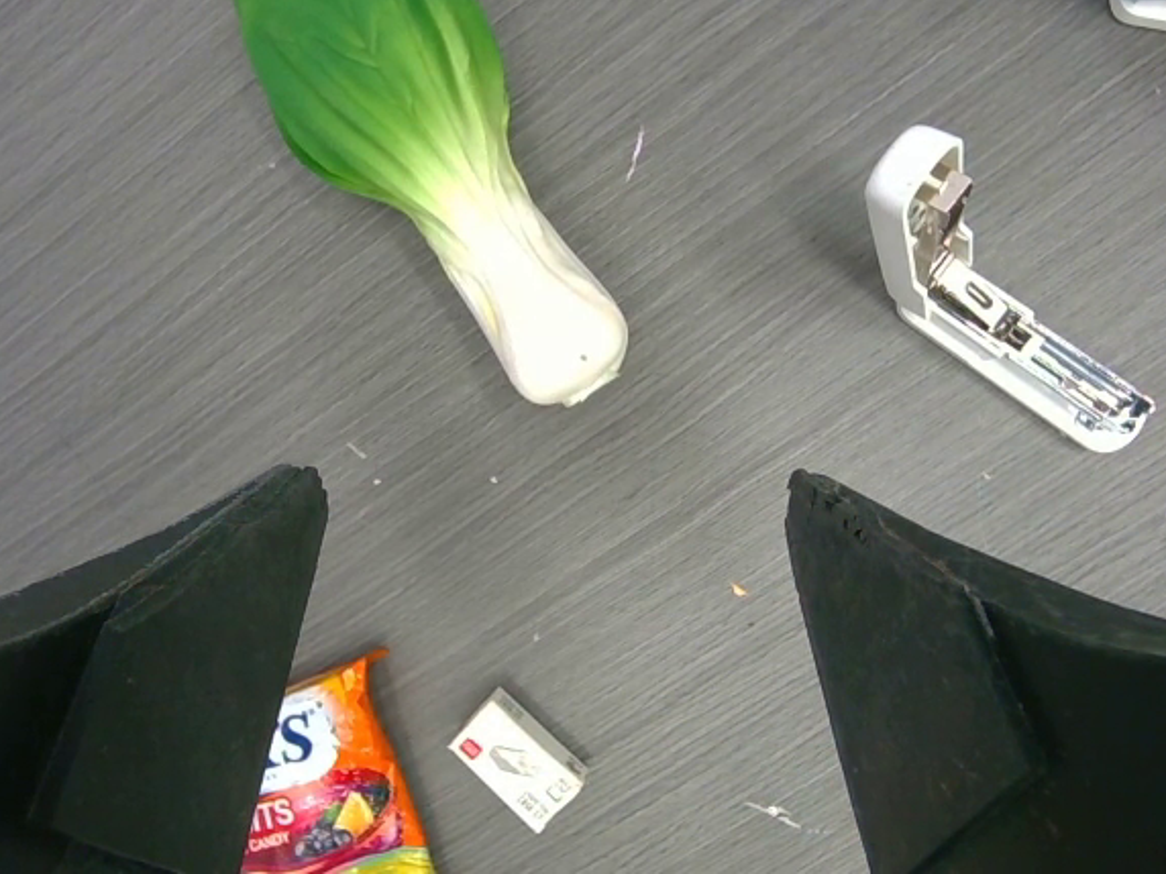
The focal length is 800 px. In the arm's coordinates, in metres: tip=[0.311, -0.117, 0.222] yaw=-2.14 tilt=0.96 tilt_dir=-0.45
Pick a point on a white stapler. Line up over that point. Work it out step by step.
White stapler: pixel (920, 186)
Going straight down, the gripper lands at: (640, 465)
Gap right in the image: about 0.091 m
Gap up in the image: about 0.083 m
Image right, in the arm's axes = (cos(yaw), sin(yaw)) = (cos(-2.14), sin(-2.14)) = (-0.539, -0.842)
Image up, in the arm's axes = (-sin(yaw), cos(yaw)) = (0.842, -0.539)
Move = gap right * image right + gap up * image up = 0.091 * (-0.539, -0.842) + 0.083 * (0.842, -0.539) = (0.021, -0.121) m
Target = tip + move = (0.311, -0.117) + (0.021, -0.121) = (0.332, -0.238) m
Distance to move = sqrt(0.021^2 + (-0.121)^2) = 0.123 m
Lined up before the move (within 0.02 m)? 0.123 >= 0.02, so no
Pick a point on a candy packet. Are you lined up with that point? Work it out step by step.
Candy packet: pixel (335, 811)
Going straight down, the gripper lands at: (640, 465)
Gap right in the image: about -0.132 m
Gap up in the image: about -0.148 m
Image right, in the arm's axes = (cos(yaw), sin(yaw)) = (cos(-2.14), sin(-2.14)) = (-0.539, -0.842)
Image up, in the arm's axes = (-sin(yaw), cos(yaw)) = (0.842, -0.539)
Move = gap right * image right + gap up * image up = -0.132 * (-0.539, -0.842) + (-0.148) * (0.842, -0.539) = (-0.053, 0.191) m
Target = tip + move = (0.311, -0.117) + (-0.053, 0.191) = (0.258, 0.074) m
Distance to move = sqrt((-0.053)^2 + 0.191^2) = 0.198 m
Lined up (within 0.02 m)? 0.198 >= 0.02, so no
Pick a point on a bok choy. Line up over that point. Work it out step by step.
Bok choy: pixel (367, 33)
Going straight down, the gripper lands at: (640, 465)
Gap right in the image: about -0.098 m
Gap up in the image: about 0.169 m
Image right, in the arm's axes = (cos(yaw), sin(yaw)) = (cos(-2.14), sin(-2.14)) = (-0.539, -0.842)
Image up, in the arm's axes = (-sin(yaw), cos(yaw)) = (0.842, -0.539)
Move = gap right * image right + gap up * image up = -0.098 * (-0.539, -0.842) + 0.169 * (0.842, -0.539) = (0.195, -0.009) m
Target = tip + move = (0.311, -0.117) + (0.195, -0.009) = (0.506, -0.126) m
Distance to move = sqrt(0.195^2 + (-0.009)^2) = 0.195 m
Lined up before the move (within 0.02 m)? 0.195 >= 0.02, so no
